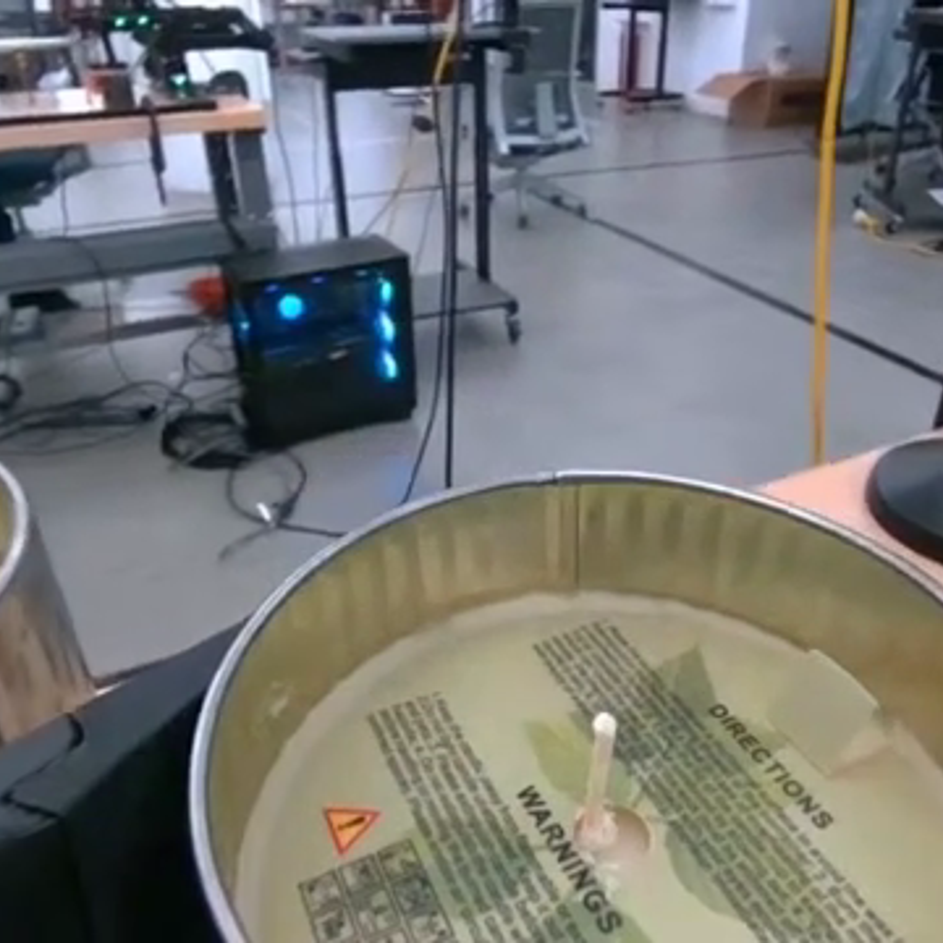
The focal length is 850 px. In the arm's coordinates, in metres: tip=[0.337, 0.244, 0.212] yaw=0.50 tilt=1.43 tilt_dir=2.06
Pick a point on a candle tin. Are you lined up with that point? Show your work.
Candle tin: at (640, 721)
Where the gripper would land, going straight down: (577, 656)
Error right in the image ≈ 0.007 m
Error up in the image ≈ -0.010 m
Image right, in the arm's axes = (cos(yaw), sin(yaw)) = (cos(0.50), sin(0.50)) = (0.878, 0.479)
Image up, in the arm's axes = (-sin(yaw), cos(yaw)) = (-0.479, 0.878)
Move = error right × image right + error up × image up = 0.007 × (0.878, 0.479) + (-0.010) × (-0.479, 0.878) = (0.011, -0.005) m
Goal = tip + move = (0.337, 0.244) + (0.011, -0.005) = (0.348, 0.239) m
Distance to move = √(0.011² + (-0.005)²) = 0.012 m
Lined up (within 0.02 m)? 0.012 < 0.02, so yes
